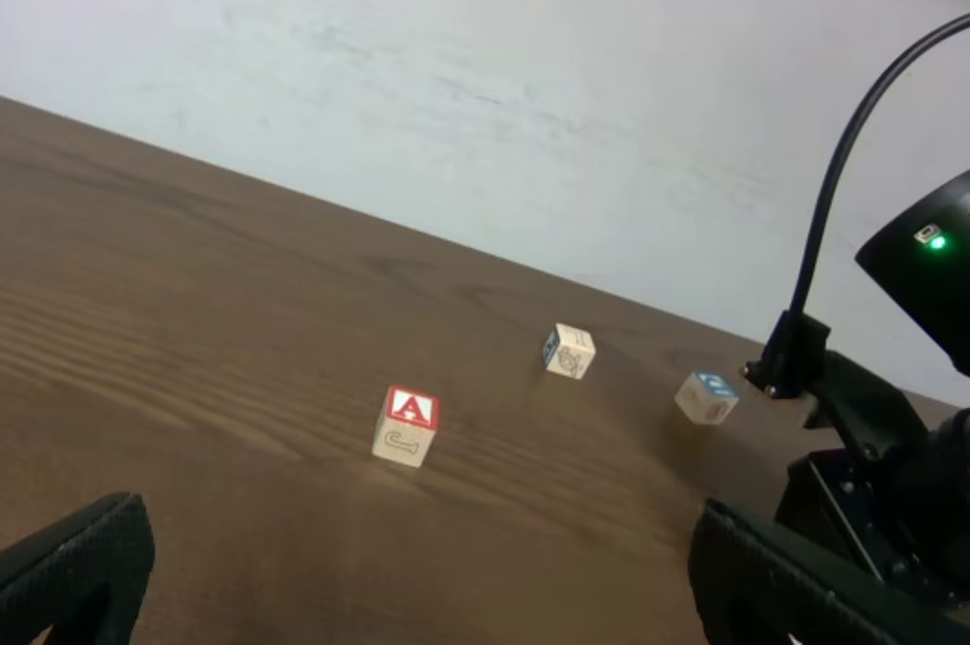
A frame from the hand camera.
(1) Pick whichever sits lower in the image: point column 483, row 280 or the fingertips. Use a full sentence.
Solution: In the image, the fingertips appear lower than point column 483, row 280.
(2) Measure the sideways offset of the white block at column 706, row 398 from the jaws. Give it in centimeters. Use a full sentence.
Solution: Measured left/right from the fingertips, the white block at column 706, row 398 sits 22.7 cm right.
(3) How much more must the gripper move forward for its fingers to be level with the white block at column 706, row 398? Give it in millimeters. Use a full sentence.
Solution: Along the tool axis, the white block at column 706, row 398 sits beyond the tool tip by 319 mm.
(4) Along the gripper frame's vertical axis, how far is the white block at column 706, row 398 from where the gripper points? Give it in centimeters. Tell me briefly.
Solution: You'd move 19.0 cm down.
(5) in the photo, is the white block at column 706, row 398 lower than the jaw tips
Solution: No.
